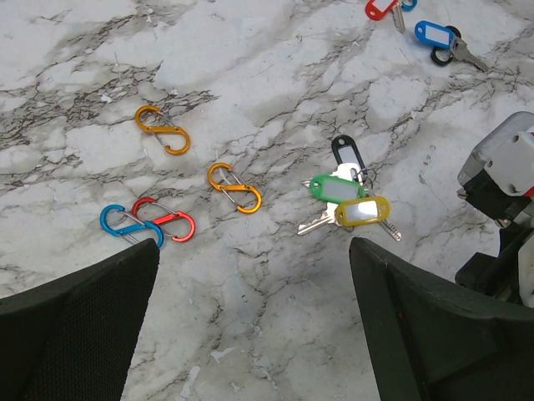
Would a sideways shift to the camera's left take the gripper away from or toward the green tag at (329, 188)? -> away from
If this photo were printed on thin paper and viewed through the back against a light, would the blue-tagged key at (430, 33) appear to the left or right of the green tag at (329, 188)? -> left
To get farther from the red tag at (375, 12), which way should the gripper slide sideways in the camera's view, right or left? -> left
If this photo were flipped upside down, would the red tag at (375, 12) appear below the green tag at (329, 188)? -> yes
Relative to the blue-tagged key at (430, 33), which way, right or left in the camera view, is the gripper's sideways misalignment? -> left
